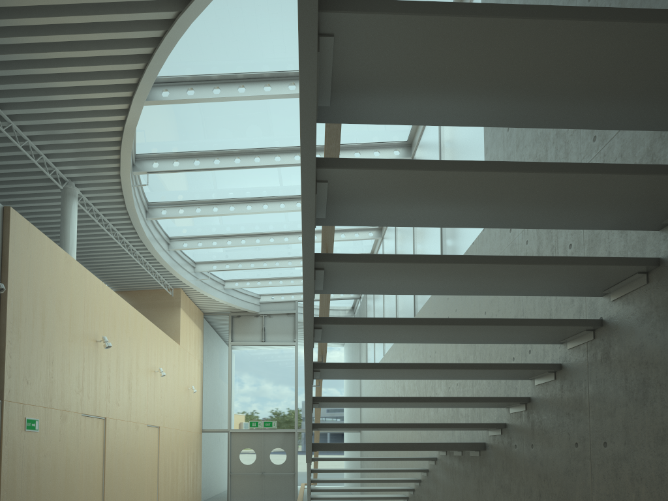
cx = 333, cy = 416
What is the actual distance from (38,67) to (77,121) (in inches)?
36.2

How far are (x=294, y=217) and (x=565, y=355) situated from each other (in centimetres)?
866

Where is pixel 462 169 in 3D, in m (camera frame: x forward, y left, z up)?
(1.91, -0.44, 0.85)

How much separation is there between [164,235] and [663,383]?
10.7 m

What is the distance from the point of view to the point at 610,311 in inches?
111

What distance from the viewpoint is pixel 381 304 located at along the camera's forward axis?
12.0 meters

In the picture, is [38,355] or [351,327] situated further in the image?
[38,355]

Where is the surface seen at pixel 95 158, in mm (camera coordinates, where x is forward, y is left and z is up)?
(7195, 3095, 3344)

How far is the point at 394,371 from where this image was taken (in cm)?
342

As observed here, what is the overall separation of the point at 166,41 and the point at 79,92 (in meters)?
1.35

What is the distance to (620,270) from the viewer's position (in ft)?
8.14

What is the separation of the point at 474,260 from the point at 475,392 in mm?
2857

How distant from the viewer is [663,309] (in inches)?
94.7

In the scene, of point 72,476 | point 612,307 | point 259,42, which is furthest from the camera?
point 72,476

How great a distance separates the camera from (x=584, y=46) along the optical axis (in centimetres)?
154

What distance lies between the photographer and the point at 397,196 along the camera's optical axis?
2.10m

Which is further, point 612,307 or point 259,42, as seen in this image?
point 259,42

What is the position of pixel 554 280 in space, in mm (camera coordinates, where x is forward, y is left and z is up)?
(2622, -1045, 644)

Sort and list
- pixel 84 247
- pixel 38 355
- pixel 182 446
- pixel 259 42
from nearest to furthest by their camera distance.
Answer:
pixel 259 42
pixel 38 355
pixel 84 247
pixel 182 446

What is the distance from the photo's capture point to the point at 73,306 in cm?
744

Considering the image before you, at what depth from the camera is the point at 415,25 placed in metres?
1.46

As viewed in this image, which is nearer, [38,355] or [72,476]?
[38,355]

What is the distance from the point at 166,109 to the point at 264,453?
1070 centimetres
